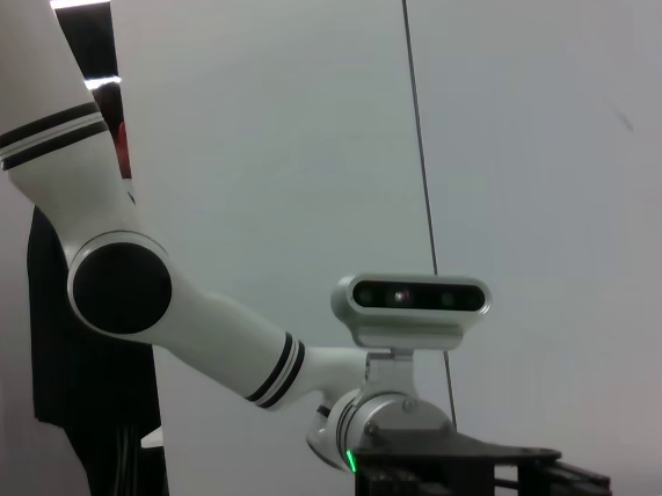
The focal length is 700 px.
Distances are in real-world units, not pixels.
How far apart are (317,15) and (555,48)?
0.957 ft

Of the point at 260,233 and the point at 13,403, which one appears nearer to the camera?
the point at 260,233

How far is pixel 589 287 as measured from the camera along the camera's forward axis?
2.712 ft

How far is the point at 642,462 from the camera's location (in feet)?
2.662

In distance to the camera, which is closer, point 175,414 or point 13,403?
point 175,414

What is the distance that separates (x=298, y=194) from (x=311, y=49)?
7.14 inches

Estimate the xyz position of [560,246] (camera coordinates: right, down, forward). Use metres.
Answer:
(0.273, -0.002, 0.832)

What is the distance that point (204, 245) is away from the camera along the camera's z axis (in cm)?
91.8

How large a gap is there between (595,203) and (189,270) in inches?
20.09

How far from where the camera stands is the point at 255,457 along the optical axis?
3.034 ft

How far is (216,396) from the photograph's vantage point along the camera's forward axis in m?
0.938

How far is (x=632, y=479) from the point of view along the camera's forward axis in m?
0.813

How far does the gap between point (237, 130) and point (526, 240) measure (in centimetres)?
38.9

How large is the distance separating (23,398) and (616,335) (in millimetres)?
2029

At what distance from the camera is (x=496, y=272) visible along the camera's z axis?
84.7 centimetres

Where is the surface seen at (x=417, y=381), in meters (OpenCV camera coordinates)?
(0.109, 0.168, 0.874)

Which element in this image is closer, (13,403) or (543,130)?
(543,130)

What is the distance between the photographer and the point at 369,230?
87.6 cm

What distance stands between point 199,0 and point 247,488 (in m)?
0.637

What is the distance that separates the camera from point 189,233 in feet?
3.023

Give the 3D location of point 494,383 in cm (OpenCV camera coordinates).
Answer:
(19.8, 16.4, 84.8)
